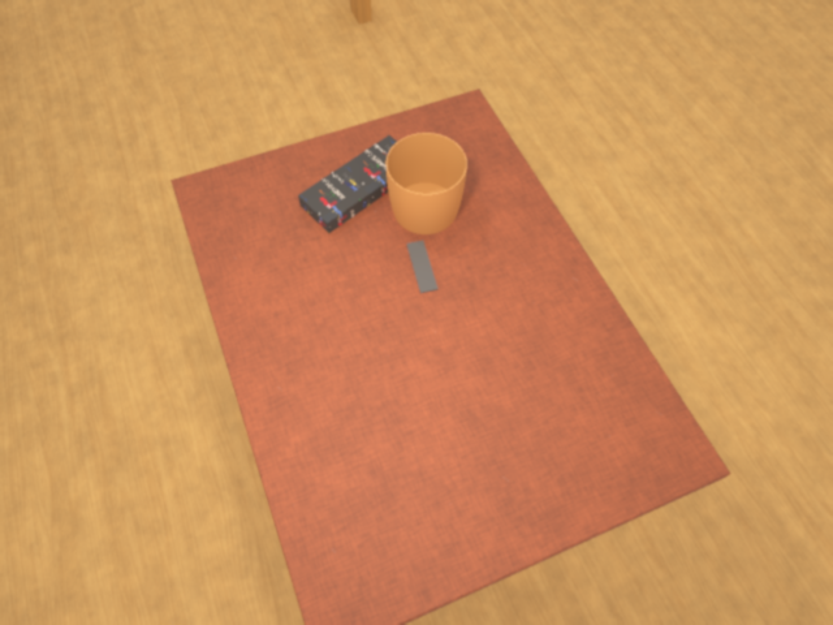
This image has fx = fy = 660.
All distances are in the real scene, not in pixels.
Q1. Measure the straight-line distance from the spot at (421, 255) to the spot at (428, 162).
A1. approximately 0.171 meters

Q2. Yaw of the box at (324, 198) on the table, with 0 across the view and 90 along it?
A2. approximately 42 deg

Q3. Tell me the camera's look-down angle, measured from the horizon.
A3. approximately 61 deg

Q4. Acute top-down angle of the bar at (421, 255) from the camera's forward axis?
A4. approximately 14 deg

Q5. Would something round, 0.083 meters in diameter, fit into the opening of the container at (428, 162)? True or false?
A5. true

